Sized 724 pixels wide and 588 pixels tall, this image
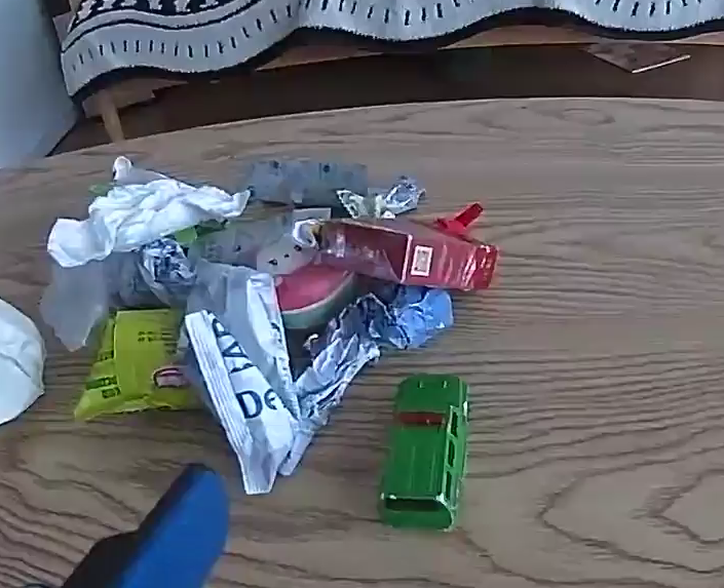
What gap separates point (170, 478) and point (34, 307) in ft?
0.74

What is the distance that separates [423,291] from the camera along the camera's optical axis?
32.4 centimetres

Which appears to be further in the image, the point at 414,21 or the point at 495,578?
the point at 414,21

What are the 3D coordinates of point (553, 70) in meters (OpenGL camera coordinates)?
(0.498, 0.610, -1.579)

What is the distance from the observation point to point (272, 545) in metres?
0.27

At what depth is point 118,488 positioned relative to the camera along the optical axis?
0.31 m

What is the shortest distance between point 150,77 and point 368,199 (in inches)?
41.76

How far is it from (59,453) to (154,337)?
0.10 meters

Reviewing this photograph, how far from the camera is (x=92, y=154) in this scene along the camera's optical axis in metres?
0.63

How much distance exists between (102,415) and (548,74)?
153.8 cm

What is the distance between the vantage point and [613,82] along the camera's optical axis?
4.868 ft

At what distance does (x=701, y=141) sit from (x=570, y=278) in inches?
7.81

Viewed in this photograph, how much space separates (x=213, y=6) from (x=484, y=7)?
522mm

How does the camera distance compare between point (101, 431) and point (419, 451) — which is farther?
point (101, 431)

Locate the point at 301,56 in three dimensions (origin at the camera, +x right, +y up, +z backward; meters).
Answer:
(-0.133, 0.465, -1.192)

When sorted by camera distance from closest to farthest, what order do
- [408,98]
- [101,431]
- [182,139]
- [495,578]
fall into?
[495,578] → [101,431] → [182,139] → [408,98]

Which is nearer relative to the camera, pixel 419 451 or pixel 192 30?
pixel 419 451

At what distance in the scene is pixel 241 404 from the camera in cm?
27.6

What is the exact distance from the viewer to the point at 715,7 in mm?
917

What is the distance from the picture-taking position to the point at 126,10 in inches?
45.83

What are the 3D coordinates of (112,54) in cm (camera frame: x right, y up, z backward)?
(-55.5, 50.1, -121.9)

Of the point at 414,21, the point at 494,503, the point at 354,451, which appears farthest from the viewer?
the point at 414,21

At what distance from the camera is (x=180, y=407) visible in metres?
0.32
